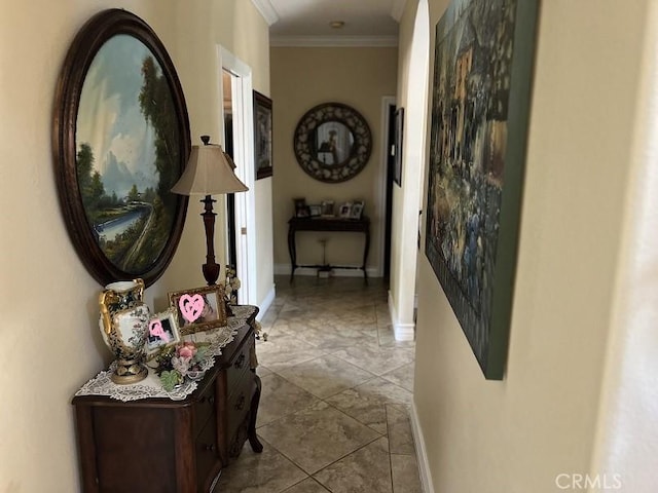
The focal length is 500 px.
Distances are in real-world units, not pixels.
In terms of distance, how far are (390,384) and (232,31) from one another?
2554mm

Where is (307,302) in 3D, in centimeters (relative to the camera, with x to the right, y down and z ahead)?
(-21, 56, 495)

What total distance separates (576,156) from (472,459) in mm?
981

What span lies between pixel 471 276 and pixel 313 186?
15.2 feet

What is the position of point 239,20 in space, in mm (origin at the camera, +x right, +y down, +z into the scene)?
(-622, -1567, 3426)

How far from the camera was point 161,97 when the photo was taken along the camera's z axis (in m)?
2.11

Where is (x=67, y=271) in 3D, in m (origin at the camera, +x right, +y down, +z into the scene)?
(-0.82, 0.08, 1.54)

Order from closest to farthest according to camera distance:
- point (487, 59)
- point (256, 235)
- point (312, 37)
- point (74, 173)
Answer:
point (487, 59), point (74, 173), point (256, 235), point (312, 37)

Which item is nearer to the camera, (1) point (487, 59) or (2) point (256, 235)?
(1) point (487, 59)

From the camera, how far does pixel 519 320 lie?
1.03 meters

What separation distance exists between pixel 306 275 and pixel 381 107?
215 centimetres

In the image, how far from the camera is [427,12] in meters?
3.06

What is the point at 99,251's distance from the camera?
165cm

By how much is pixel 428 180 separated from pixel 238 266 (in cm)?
215

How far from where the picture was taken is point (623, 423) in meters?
0.64

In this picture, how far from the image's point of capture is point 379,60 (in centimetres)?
552

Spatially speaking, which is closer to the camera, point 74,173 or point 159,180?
point 74,173

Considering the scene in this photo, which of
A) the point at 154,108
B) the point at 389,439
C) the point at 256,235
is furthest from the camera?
the point at 256,235

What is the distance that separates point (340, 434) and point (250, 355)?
0.75 metres

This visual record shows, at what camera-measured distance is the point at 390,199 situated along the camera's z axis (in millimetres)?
5766

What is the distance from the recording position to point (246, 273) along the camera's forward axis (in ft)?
13.3

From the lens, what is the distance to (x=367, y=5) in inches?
164

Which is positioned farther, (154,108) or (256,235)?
(256,235)
